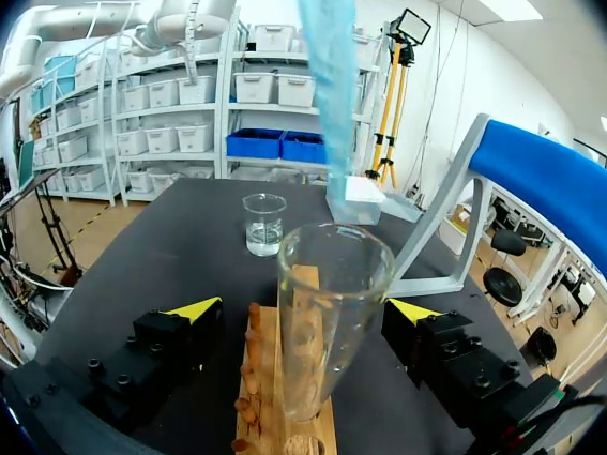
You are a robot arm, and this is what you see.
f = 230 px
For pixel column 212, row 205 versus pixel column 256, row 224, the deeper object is pixel column 212, row 205.
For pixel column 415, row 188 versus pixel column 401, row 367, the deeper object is pixel column 415, row 188.
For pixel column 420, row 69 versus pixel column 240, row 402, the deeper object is pixel column 420, row 69.
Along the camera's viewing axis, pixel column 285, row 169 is 208.9 cm out.
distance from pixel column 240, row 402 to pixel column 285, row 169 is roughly 208.8 cm
